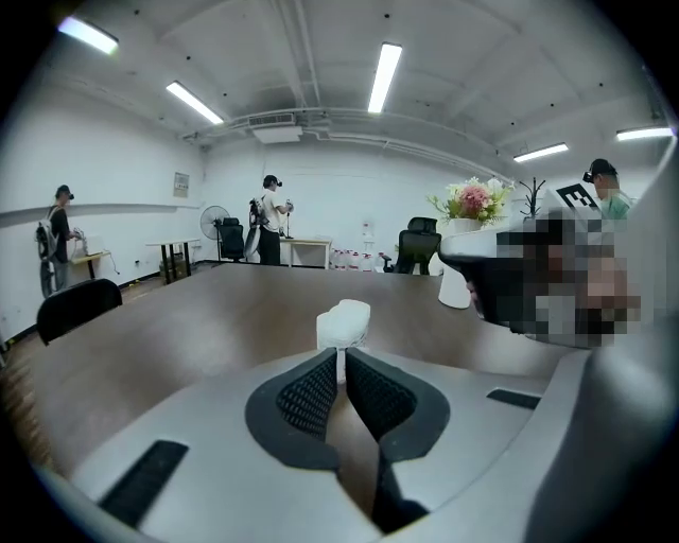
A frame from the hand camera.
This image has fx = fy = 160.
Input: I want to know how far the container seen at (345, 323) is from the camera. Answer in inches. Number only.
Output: 6.3
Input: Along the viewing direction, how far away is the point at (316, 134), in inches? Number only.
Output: 93.3
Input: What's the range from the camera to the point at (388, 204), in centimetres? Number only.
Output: 302.1
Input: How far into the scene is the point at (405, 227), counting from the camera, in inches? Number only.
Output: 121.7
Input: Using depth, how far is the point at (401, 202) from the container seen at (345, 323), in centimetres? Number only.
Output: 341.8
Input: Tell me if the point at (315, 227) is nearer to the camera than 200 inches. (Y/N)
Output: Y
